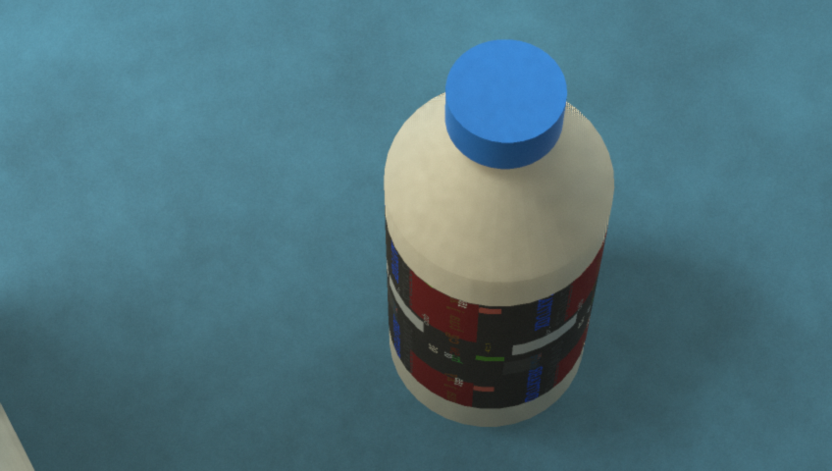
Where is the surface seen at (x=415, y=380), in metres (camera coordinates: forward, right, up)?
(0.561, 0.000, -0.044)

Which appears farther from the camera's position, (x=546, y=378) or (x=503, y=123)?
(x=546, y=378)

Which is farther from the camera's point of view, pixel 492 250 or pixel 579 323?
pixel 579 323

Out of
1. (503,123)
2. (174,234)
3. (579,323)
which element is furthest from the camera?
(174,234)

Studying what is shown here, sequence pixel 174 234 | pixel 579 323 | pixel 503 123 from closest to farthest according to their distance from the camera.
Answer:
pixel 503 123 < pixel 579 323 < pixel 174 234

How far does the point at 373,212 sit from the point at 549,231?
13.9 cm

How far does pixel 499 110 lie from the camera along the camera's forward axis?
0.45 meters

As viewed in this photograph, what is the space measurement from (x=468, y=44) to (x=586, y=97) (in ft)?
0.15

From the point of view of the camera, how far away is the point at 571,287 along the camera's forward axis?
1.628 feet

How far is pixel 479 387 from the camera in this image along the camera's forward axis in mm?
540

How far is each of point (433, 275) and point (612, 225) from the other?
0.426ft

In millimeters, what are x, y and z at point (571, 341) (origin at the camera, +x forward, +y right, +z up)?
(537, 46, -31)

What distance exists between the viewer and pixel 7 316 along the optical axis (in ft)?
1.92

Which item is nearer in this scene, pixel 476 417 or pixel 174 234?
pixel 476 417

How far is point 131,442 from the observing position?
566 mm

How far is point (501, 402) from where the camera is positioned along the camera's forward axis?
55.1 cm

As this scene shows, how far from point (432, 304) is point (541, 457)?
0.09 metres

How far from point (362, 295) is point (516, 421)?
65mm

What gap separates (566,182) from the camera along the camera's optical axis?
47.1cm

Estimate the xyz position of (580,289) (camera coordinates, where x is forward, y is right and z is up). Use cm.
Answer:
(50.5, 4.5, -1.5)

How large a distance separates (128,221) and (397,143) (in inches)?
5.62

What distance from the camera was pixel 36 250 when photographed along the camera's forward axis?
1.958 feet

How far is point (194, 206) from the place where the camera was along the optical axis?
0.60 meters
